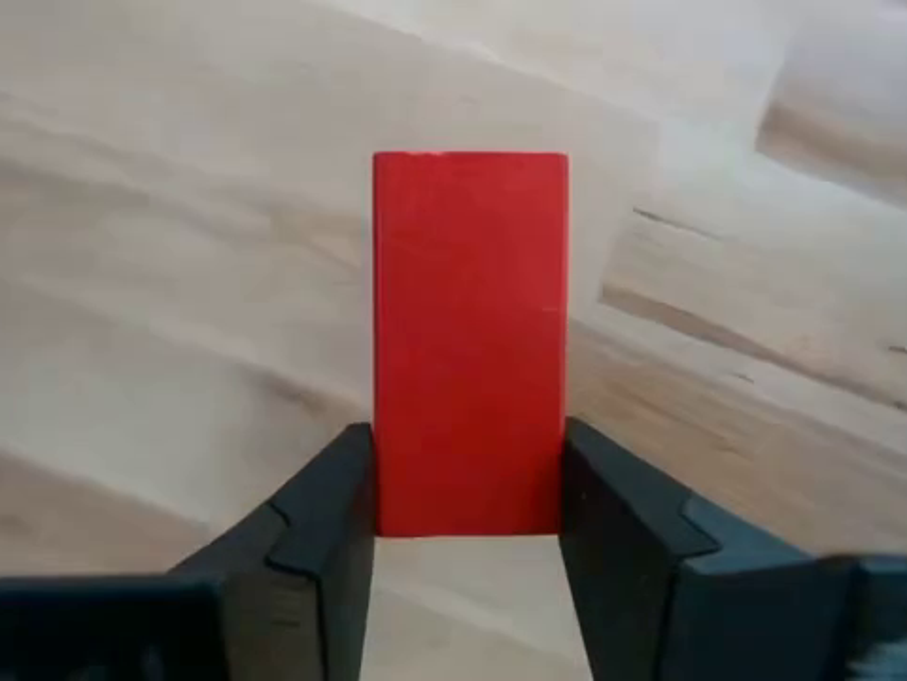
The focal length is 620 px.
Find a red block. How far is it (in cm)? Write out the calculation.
Position in the image: (469, 207)
Opposite edges: (471, 154), (471, 534)
Span in the image = 534 - 154 = 380 px
True span ≈ 5.7 cm
Distance = focal length * true span / span in the image = 620 * 5.7 / 380 = 9.3 cm
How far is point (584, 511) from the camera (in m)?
0.084
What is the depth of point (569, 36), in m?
0.150
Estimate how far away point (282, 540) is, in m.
0.066
